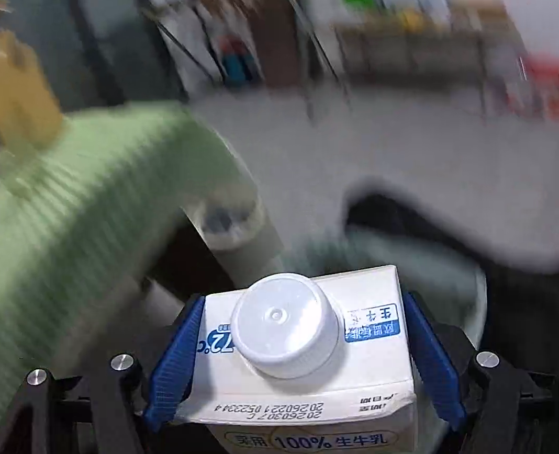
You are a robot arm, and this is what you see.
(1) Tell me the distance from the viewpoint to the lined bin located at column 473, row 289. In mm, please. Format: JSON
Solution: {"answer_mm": 275}
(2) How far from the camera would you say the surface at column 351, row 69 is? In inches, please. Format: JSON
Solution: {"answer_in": 82.3}
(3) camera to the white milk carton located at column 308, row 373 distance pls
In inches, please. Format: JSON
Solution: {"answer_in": 3.1}
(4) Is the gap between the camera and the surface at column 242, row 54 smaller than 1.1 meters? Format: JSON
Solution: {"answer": false}
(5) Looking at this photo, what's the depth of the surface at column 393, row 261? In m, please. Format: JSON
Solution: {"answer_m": 0.324}
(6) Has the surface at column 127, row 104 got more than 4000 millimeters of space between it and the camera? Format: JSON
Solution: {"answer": false}
